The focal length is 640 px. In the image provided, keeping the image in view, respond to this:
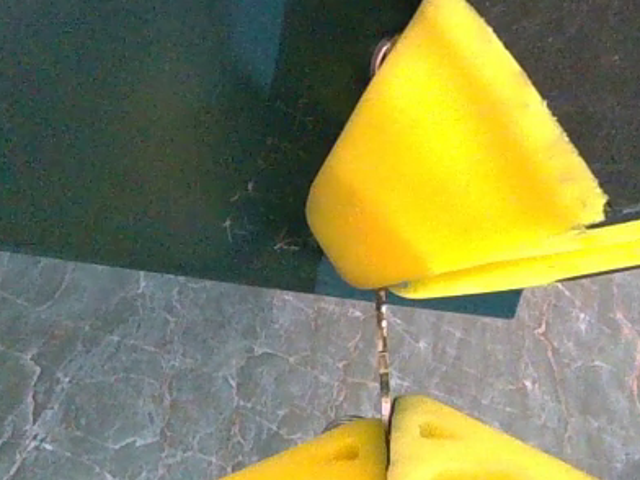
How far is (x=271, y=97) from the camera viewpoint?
0.092 meters

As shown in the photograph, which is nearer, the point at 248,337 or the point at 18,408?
the point at 18,408

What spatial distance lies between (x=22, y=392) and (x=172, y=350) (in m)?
0.044

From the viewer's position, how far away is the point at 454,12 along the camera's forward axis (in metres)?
0.075

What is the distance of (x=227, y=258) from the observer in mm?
96

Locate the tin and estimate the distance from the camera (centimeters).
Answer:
[79,17], 7.1 centimeters

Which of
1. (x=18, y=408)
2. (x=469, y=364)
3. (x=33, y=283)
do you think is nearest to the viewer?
(x=18, y=408)

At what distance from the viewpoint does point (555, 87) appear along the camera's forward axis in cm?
7.0

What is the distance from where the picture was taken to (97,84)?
75mm

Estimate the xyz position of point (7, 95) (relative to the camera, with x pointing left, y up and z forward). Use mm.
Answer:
(33, 15, 69)

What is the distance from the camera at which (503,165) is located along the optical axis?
0.237 feet

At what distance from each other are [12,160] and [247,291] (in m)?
0.167

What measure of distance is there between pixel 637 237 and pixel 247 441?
14.9 centimetres

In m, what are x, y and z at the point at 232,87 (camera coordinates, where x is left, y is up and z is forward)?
(0.012, 0.021, 0.087)

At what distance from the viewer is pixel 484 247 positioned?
0.250 ft

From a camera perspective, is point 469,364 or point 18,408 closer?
point 18,408

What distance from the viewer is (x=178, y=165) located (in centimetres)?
8.6
